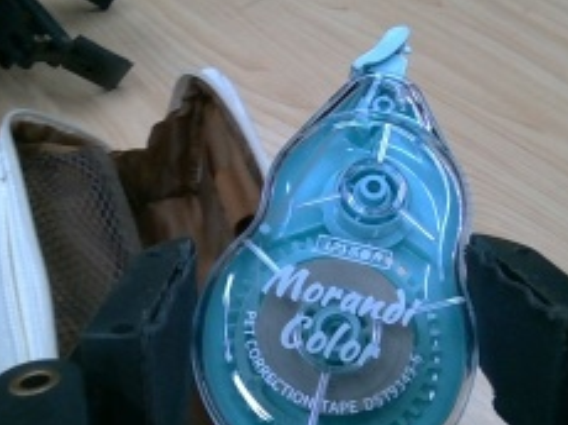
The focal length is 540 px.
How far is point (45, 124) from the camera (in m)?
0.24
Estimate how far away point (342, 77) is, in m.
0.38
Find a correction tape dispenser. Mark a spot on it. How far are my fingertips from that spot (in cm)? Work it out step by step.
Where the fingertips would meet: pixel (330, 268), depth ≈ 11.2 cm
Correction tape dispenser: pixel (337, 354), depth ≈ 8.8 cm
Forward = object depth − fingertip depth = 8.8 − 11.2 = -2.4 cm
Right of the fingertips ≈ -0.1 cm
Down from the fingertips ≈ 1.3 cm
Total distance = √(forward² + right² + down²) = √((-2.4)² + (-0.1)² + 1.3²) = 2.7 cm
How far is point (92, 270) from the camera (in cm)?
20.6
